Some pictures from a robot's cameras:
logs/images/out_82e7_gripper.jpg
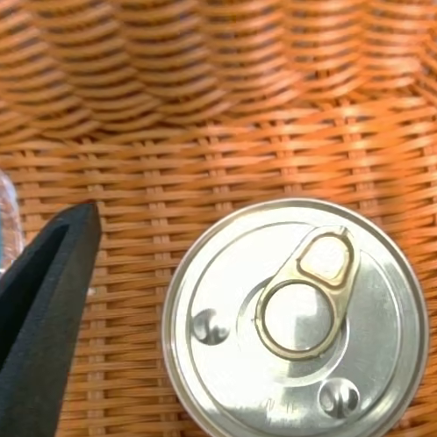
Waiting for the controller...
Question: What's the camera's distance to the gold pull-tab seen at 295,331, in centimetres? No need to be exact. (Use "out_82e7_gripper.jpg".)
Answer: about 14 cm

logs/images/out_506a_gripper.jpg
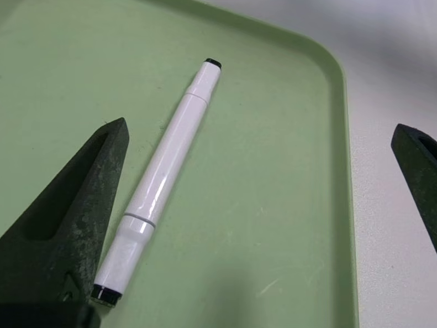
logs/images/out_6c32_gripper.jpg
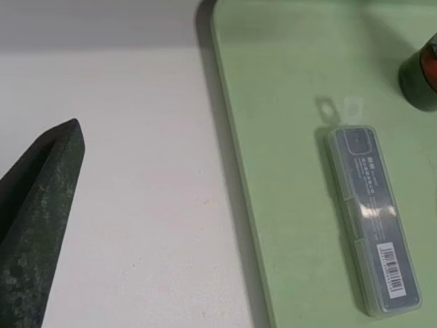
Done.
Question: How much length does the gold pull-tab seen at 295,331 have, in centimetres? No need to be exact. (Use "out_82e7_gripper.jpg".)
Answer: about 4 cm

